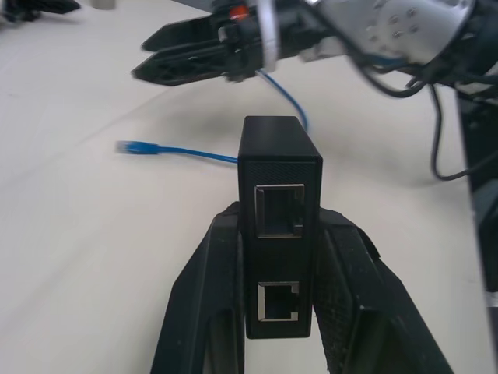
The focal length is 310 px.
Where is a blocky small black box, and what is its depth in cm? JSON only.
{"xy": [279, 195], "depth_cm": 7.6}
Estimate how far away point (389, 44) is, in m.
0.235
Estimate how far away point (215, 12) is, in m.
0.243
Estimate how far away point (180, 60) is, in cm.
23.1
